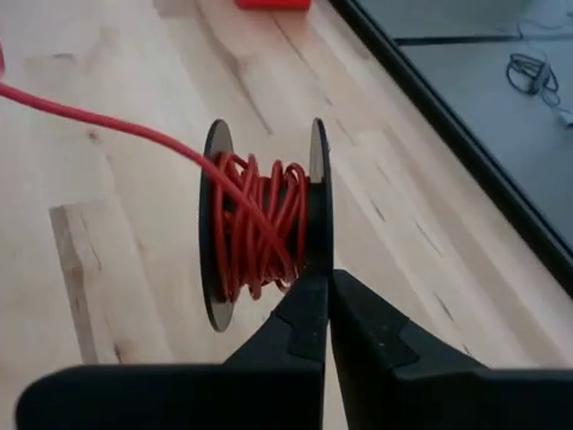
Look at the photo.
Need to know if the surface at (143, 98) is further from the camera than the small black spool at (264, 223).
Yes.
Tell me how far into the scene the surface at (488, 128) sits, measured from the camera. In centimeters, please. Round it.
Approximately 184cm.
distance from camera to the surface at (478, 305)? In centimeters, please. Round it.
Approximately 30cm.
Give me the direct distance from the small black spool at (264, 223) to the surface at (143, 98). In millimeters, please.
Approximately 263mm.
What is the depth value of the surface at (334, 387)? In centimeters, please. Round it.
Approximately 24cm.
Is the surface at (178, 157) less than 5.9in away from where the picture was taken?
No.
